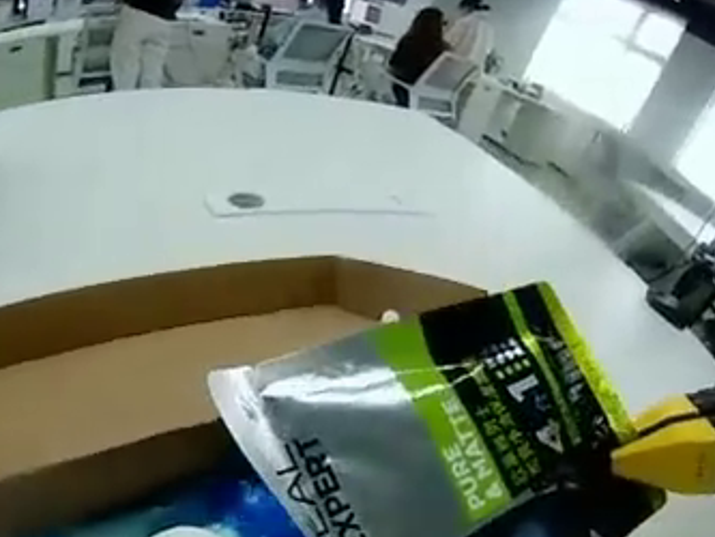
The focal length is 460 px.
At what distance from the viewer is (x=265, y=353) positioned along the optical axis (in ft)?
0.826

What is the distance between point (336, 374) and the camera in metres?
0.143

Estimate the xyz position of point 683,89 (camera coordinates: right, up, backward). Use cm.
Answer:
(303.2, 205.3, -336.2)

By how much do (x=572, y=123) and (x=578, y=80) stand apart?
1.704ft

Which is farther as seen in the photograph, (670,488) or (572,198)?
(572,198)

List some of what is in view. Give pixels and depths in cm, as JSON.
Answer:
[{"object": "small round grommet", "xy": [243, 200], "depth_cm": 50.7}, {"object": "wide white tabletop", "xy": [183, 166], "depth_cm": 55.6}]

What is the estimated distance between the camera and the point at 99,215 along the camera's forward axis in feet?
1.387

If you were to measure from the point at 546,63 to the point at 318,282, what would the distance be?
5.102 m

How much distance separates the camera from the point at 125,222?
16.62 inches

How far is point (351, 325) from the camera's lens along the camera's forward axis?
30.6 centimetres

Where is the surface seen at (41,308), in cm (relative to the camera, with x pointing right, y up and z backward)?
(-20.1, -1.0, -23.9)

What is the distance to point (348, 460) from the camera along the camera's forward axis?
0.415ft

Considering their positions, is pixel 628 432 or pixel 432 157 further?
pixel 432 157

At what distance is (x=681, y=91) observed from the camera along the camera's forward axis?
11.102 feet

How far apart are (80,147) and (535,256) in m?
0.678

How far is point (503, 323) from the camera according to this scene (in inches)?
6.85

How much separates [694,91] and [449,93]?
2628 millimetres

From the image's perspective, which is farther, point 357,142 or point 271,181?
point 357,142
